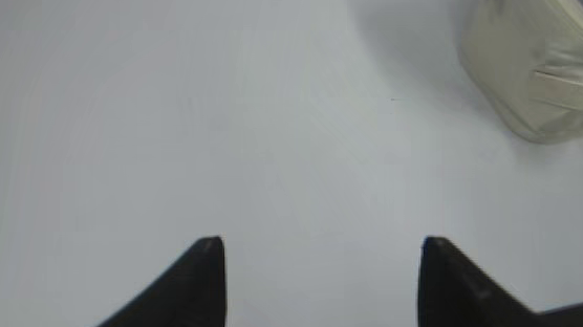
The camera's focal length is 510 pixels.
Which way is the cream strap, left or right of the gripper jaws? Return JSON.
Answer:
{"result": "right"}
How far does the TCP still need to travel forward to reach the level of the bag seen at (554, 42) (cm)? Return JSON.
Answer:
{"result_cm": 28.5}
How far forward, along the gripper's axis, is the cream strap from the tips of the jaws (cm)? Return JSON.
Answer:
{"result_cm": 29.9}
